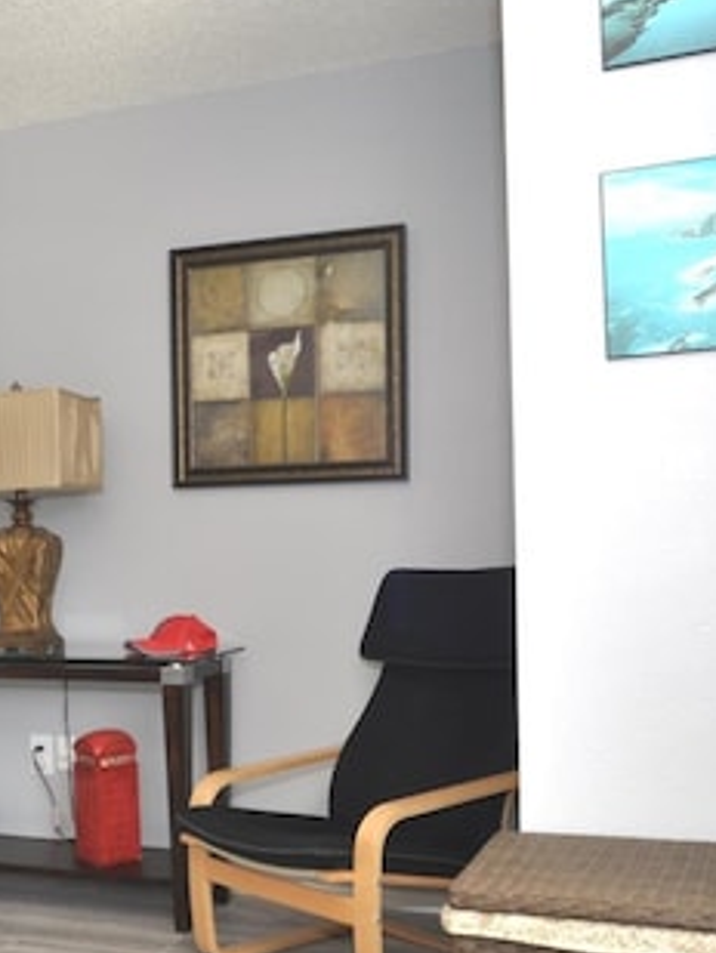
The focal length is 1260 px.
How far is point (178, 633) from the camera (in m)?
3.689
